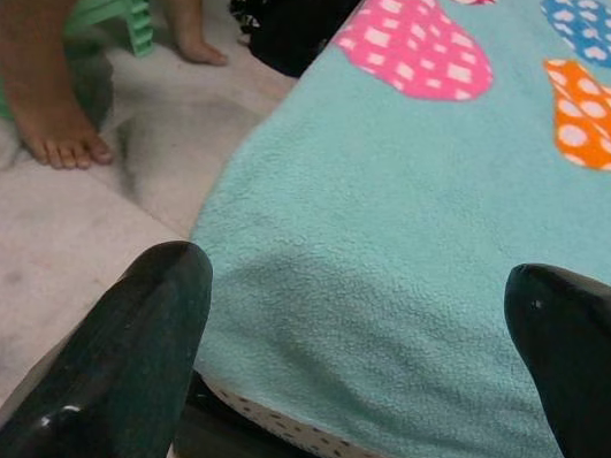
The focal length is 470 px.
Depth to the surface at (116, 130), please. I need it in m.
0.815 meters
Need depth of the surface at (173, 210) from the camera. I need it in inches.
29.2 inches
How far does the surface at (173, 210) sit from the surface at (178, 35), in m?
0.365 meters
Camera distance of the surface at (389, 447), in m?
0.221 meters
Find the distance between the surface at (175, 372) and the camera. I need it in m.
0.081 meters
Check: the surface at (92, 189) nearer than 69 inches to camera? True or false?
true
